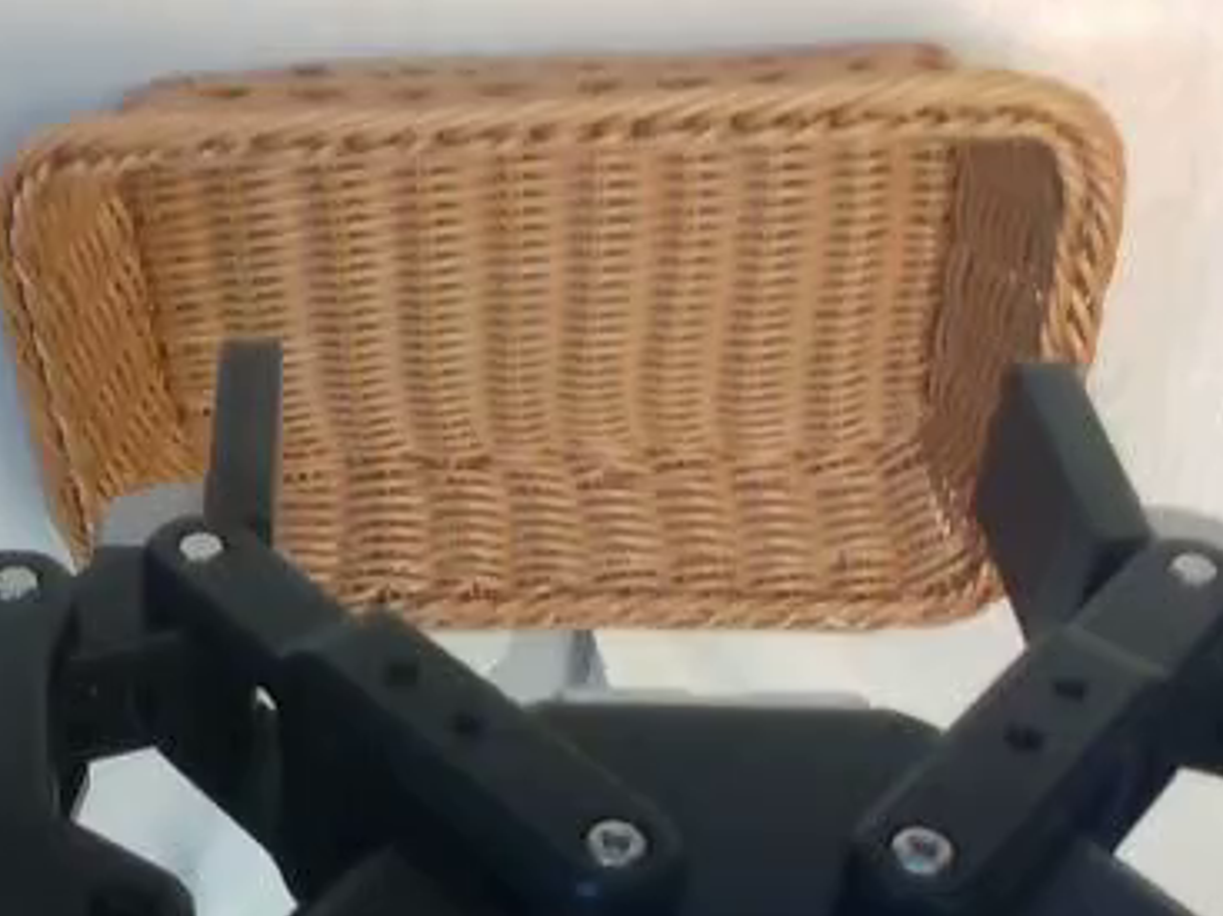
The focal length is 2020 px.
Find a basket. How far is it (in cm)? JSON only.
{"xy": [68, 288], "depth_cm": 57.0}
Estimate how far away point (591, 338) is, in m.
0.62
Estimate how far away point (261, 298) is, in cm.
61.2
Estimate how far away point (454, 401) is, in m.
0.64
